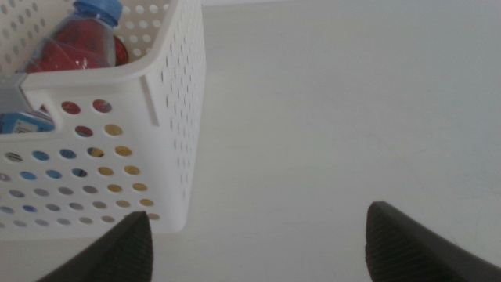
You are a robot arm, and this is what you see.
Query: Euclidean distance, fingertips → the dustbin located at (176, 86)?
Result: Approx. 14.1 cm.
